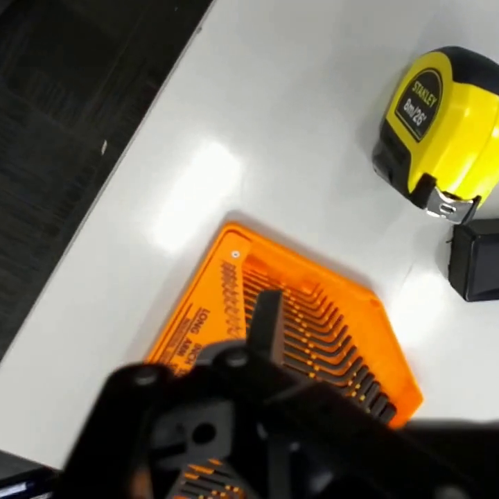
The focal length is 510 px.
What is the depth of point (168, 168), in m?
0.30
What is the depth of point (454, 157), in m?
0.24
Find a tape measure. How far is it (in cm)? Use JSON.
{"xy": [452, 130], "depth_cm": 23.2}
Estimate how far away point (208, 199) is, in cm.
30.7
